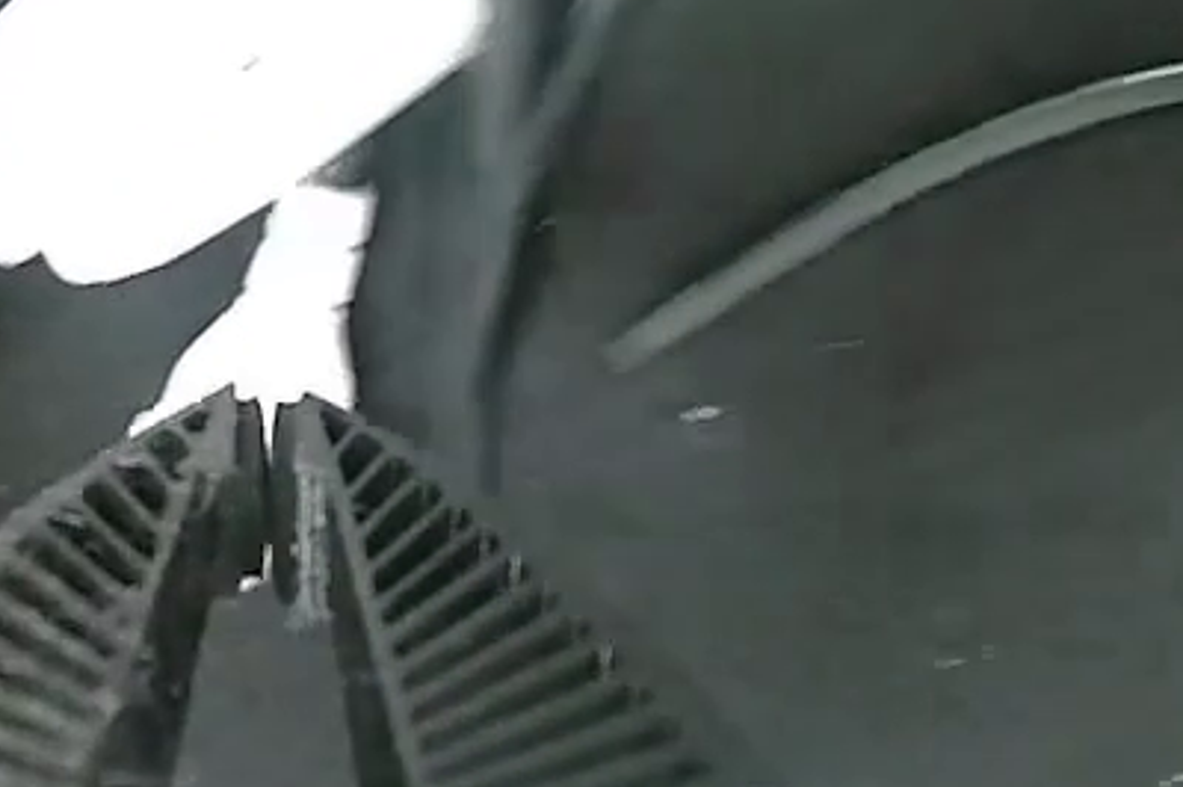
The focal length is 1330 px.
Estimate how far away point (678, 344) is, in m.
0.157
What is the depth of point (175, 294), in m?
0.158
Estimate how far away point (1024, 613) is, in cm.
17.1
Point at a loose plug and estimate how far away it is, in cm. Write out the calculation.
Pixel: (282, 321)
Endpoints: (237, 300), (353, 376)
Size in pixels = sqrt((353 - 237)^2 + (376 - 300)^2) = 139 px
True size: about 1.7 cm
Distance from the camera = focal length * true size / size in pixels = 1330 * 1.7 / 139 = 16.3 cm
